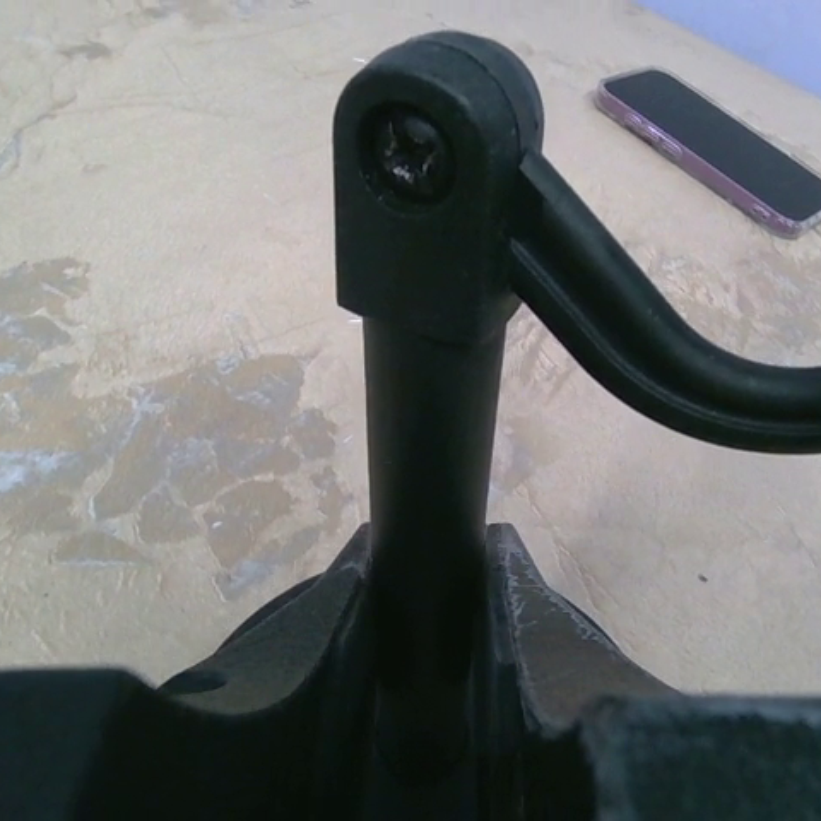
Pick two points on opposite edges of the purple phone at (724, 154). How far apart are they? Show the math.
Actual size ≈ 15.0 cm
Edge pixels: (615, 77), (818, 220)
Size in the image = √((818 - 615)² + (220 - 77)²) = 248 px
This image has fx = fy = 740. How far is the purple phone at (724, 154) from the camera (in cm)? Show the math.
Distance = focal length × actual size / size in the image = 740 × 15.0 / 248 = 44.8 cm
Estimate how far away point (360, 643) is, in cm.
10.6
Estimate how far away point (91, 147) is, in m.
0.30
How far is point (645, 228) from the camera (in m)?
0.37
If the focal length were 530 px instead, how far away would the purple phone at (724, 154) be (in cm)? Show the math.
Distance = focal length × actual size / size in the image = 530 × 15.0 / 248 = 32.1 cm
